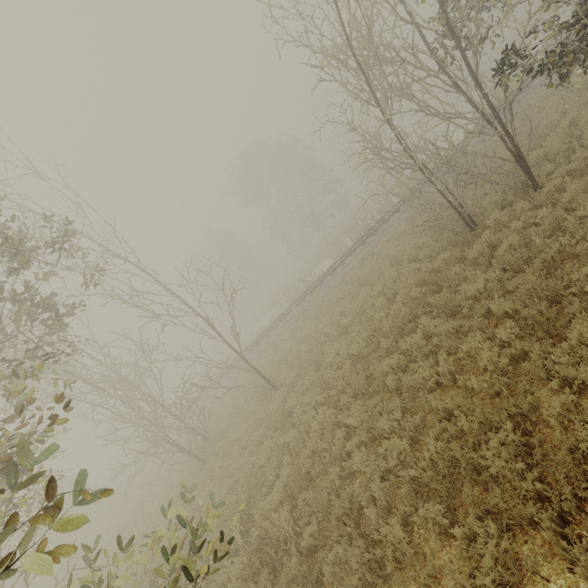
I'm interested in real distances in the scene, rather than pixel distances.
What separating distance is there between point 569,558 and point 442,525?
1465 mm

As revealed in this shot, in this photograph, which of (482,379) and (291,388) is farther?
(291,388)

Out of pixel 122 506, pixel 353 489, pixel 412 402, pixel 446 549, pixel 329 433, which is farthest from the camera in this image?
pixel 122 506

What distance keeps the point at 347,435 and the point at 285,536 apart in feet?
8.10

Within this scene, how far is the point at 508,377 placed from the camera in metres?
5.17

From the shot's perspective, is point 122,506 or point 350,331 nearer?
point 350,331

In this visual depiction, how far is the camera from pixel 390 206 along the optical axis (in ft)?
81.8

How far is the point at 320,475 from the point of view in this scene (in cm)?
729

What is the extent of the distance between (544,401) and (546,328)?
132cm

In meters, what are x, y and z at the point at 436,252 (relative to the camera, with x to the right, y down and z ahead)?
(5.31, -1.55, 10.93)

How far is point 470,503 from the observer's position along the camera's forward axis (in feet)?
13.1

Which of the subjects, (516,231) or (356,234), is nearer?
(516,231)

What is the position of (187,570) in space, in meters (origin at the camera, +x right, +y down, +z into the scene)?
(-1.03, 2.67, 2.84)

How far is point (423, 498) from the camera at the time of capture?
193 inches

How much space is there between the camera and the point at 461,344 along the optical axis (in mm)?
6453

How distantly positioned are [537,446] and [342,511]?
132 inches

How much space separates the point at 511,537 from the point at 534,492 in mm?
631

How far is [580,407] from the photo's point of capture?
413 cm

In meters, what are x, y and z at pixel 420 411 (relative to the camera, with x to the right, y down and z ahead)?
(2.70, 2.50, 6.27)

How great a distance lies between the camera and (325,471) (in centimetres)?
727

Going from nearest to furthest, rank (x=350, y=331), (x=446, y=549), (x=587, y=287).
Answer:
(x=446, y=549) < (x=587, y=287) < (x=350, y=331)

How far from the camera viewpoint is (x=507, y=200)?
31.9 feet

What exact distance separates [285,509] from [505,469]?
4576mm
